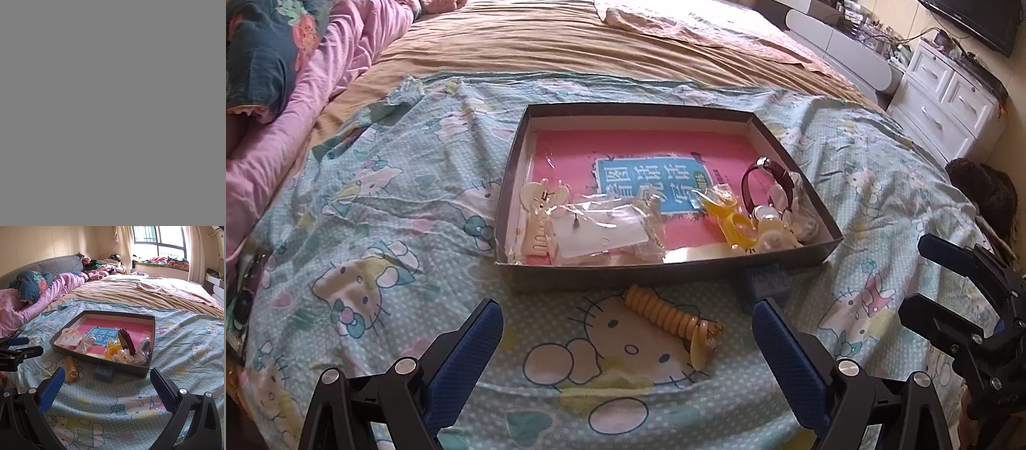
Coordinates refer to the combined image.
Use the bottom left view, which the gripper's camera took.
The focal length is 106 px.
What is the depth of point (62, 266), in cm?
141.6
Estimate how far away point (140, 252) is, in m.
2.192
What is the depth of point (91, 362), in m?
0.263
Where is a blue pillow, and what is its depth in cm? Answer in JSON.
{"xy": [33, 283], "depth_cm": 50.4}
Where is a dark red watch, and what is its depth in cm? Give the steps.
Location: (126, 341)
Edges: (120, 329), (131, 355)
Apparent span = √((131 - 120)² + (355 - 329)²) = 28 px
Actual span ≈ 6.8 cm
Distance = focal length · actual span / apparent span = 106 · 6.8 / 28 = 25.7 cm
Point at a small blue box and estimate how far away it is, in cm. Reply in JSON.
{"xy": [104, 372], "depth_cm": 22.2}
